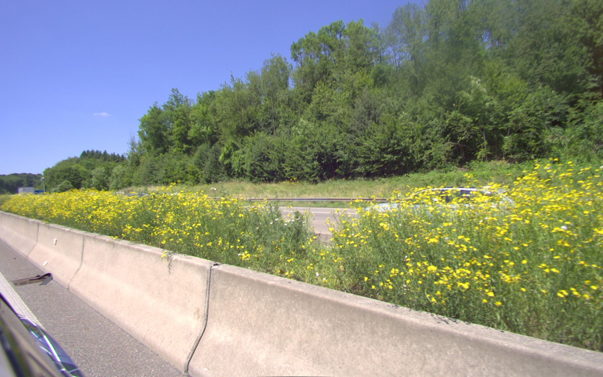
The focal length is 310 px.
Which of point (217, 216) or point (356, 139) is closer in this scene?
point (217, 216)

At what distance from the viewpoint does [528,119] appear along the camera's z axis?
23.7m

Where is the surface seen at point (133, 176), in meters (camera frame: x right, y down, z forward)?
(-37.15, -2.46, 71.29)

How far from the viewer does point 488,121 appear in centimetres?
2838

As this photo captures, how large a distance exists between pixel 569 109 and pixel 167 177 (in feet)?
186

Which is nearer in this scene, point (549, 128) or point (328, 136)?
point (549, 128)

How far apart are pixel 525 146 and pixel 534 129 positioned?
470 centimetres

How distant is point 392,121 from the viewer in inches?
1212

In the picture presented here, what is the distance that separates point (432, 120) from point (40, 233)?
31591mm

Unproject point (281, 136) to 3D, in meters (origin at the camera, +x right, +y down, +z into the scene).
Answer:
(-2.34, -7.41, 47.31)

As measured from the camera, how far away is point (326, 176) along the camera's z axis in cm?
3528

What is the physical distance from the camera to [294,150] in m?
37.3

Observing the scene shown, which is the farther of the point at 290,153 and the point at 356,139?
the point at 290,153

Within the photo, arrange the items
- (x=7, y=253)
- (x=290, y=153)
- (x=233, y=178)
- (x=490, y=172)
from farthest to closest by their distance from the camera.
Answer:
(x=233, y=178) → (x=290, y=153) → (x=490, y=172) → (x=7, y=253)

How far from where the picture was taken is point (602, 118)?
81.4 ft

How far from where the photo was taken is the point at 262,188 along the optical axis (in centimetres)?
3786

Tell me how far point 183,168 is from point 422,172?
40.5 metres

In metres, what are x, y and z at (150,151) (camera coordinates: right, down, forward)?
(-33.02, -7.90, 70.76)

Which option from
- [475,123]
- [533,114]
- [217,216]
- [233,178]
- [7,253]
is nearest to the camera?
[217,216]

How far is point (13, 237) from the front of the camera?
352 inches

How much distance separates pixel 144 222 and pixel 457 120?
99.3 ft

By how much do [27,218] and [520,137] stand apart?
31572 mm

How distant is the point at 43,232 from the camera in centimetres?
654
